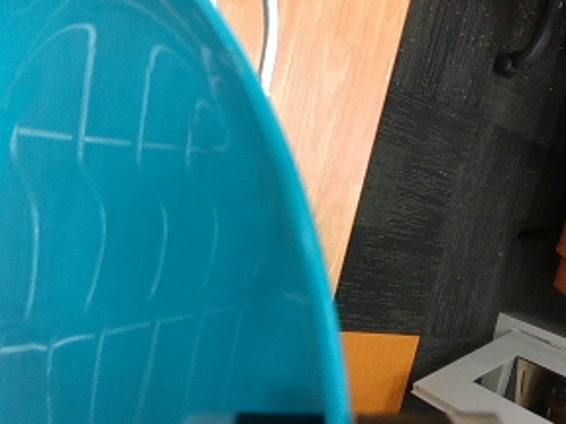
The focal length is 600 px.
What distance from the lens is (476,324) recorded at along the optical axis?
70.48 inches

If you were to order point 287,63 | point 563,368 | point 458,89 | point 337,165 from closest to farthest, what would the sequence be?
point 287,63 → point 337,165 → point 458,89 → point 563,368

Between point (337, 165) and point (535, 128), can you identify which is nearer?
point (337, 165)

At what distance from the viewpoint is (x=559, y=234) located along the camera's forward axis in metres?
1.800

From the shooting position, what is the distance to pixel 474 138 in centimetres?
161.2

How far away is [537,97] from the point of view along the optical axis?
1725mm

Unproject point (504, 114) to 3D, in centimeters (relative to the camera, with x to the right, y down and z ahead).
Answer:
(61.0, -26.8, 165.8)

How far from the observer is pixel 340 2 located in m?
0.366

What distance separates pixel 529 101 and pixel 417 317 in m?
0.692

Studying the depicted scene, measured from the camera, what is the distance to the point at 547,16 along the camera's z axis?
150.2 centimetres

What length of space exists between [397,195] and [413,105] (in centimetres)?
22.5

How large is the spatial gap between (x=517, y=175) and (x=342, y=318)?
0.707 metres

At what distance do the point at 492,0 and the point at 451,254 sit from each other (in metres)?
0.670

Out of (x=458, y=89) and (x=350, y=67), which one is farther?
(x=458, y=89)

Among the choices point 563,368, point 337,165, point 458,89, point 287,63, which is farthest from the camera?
point 563,368

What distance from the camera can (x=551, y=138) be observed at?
1.808 meters

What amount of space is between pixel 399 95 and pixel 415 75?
65 millimetres

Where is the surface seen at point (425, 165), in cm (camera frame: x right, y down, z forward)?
(36.4, -11.8, 153.2)

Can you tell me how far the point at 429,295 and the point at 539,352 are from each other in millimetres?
397

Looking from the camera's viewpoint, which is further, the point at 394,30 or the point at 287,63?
the point at 394,30

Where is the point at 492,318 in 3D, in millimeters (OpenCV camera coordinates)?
(637, 326, 1831)

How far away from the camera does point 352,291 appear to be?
1482 millimetres

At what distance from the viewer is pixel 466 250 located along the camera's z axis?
1.697 meters
